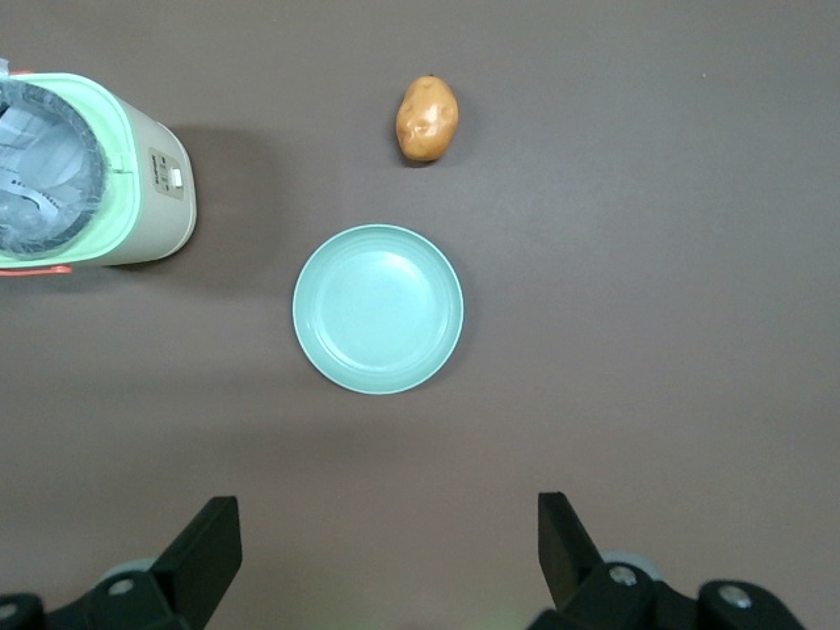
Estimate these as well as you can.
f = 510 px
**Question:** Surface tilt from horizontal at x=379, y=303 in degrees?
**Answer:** 1°

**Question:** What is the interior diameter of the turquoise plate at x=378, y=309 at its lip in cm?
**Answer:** 18 cm

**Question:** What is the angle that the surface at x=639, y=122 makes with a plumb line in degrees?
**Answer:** 90°

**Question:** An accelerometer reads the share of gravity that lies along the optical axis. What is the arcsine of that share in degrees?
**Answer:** 86°

